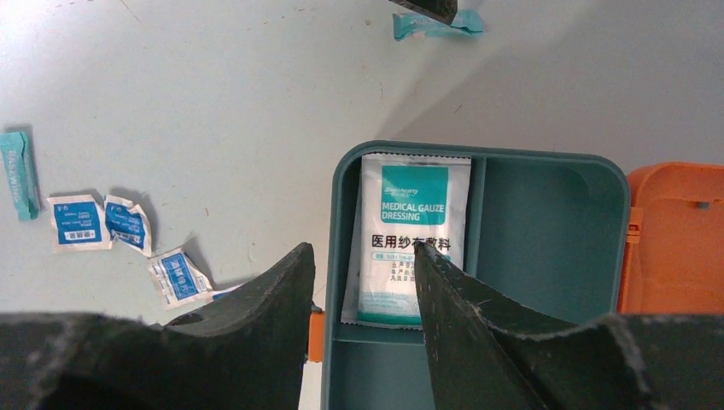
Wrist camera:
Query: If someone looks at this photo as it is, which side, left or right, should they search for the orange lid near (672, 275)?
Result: Right
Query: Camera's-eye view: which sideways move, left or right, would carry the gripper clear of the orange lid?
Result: Left
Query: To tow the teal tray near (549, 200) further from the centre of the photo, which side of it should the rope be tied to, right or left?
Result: Right
